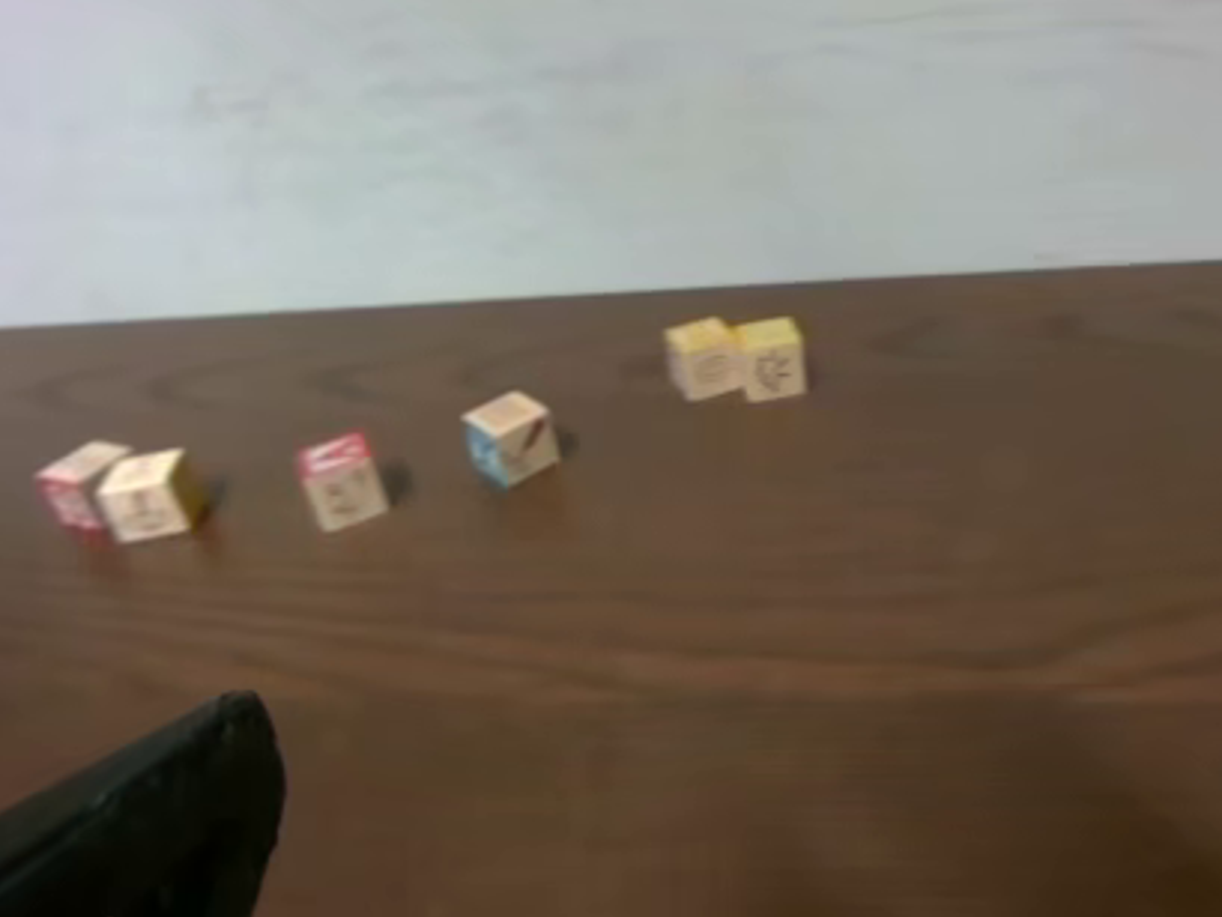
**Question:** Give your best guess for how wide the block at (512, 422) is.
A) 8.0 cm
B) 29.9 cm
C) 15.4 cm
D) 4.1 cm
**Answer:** D

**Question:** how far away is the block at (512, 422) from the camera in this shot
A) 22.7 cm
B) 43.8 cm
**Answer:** B

